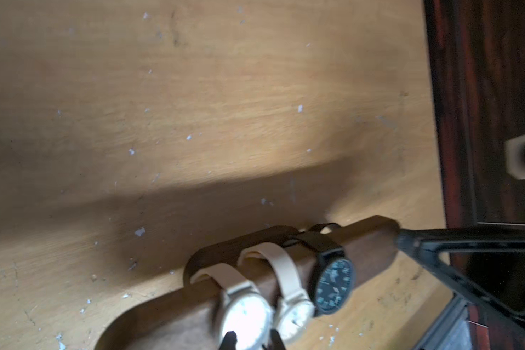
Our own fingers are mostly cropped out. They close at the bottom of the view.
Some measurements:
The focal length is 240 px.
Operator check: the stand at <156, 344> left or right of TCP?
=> left
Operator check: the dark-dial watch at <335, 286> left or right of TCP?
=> right
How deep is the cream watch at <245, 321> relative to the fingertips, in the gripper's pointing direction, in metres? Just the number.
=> 0.020
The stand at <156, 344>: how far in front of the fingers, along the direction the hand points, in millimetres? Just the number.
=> 5
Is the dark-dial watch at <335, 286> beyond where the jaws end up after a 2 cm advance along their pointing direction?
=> yes
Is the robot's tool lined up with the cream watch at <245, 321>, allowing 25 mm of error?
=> yes
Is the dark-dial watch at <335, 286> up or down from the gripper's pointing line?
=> down
